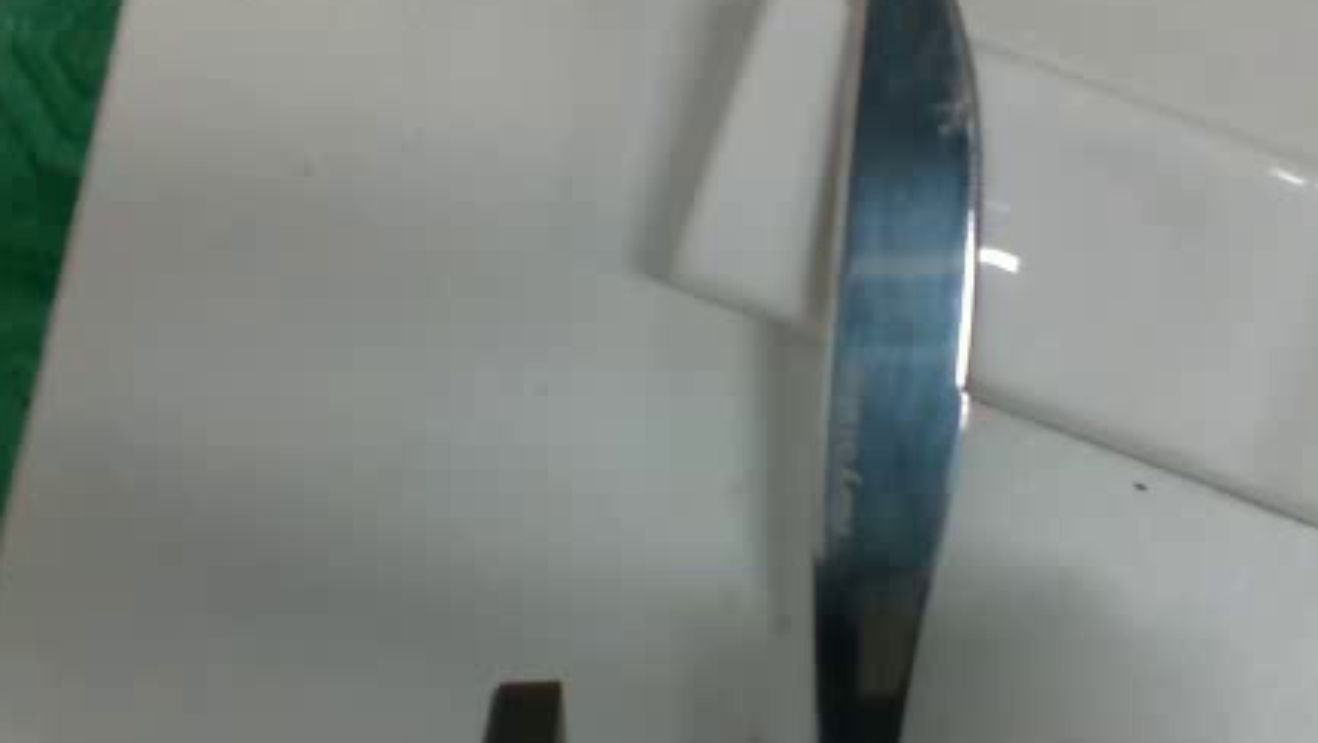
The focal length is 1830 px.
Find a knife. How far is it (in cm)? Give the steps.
Pixel: (908, 120)
Edges: (825, 458), (953, 465)
Size in the image = √((953 - 825)² + (465 - 458)²) = 128 px
Actual size ≈ 1.7 cm
Depth = focal length · actual size / size in the image = 1830 · 1.7 / 128 = 24.3 cm
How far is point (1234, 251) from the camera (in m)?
0.24
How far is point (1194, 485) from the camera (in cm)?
25.6
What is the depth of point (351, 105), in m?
0.27
